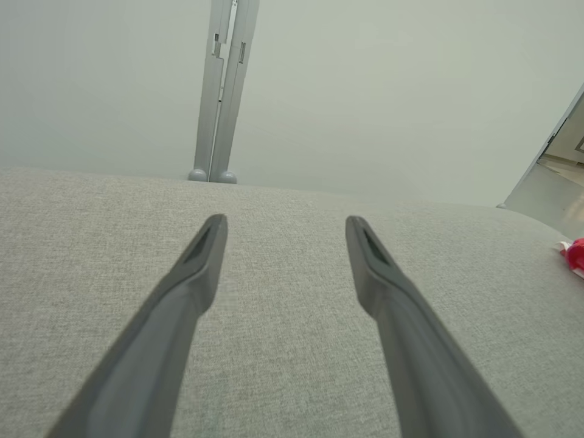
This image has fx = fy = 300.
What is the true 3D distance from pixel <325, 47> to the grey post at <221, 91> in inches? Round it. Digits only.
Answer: 9
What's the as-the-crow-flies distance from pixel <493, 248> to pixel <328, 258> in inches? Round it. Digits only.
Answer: 10
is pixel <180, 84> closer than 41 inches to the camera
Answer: yes
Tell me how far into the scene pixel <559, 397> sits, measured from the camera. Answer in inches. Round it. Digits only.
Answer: 8
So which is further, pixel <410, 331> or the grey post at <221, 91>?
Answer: grey post at <221, 91>
